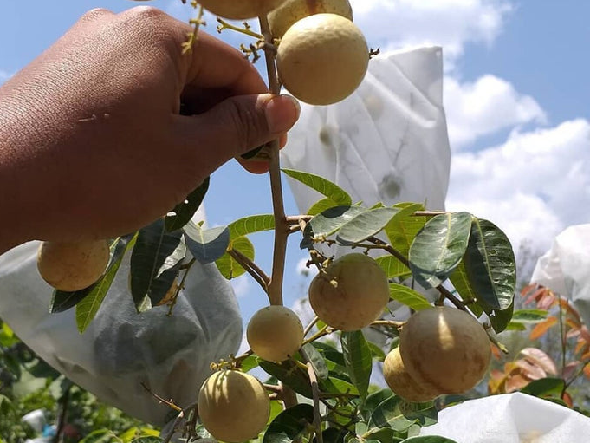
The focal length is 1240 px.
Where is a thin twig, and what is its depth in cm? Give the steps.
Pixel: (275, 186)
Endpoints: (264, 15), (280, 303)
Size in the image = √((280 − 264)² + (303 − 15)²) = 288 px
Physical size ≈ 16.1 cm
Depth = focal length × physical size / size in the image = 1240 × 16.1 / 288 = 69.3 cm
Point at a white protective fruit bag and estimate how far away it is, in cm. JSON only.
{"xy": [122, 333], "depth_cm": 106.8}
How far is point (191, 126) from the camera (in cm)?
68.6
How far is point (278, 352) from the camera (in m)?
0.675
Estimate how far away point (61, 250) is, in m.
0.686
